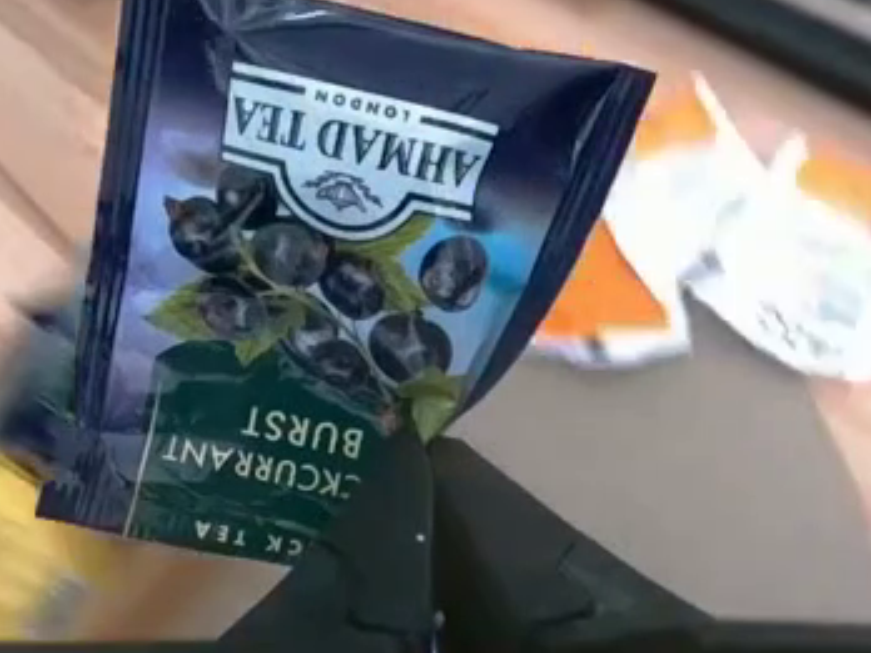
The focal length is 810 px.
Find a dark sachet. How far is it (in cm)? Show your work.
Pixel: (364, 158)
Edges: (254, 557), (393, 19)
Size in the image = sqrt((393 - 254)^2 + (557 - 19)^2) = 556 px
Real size ≈ 7.1 cm
Distance from the camera = focal length * real size / size in the image = 810 * 7.1 / 556 = 10.3 cm
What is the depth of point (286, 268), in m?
0.101
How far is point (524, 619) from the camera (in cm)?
6.2
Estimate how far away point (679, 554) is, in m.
0.274
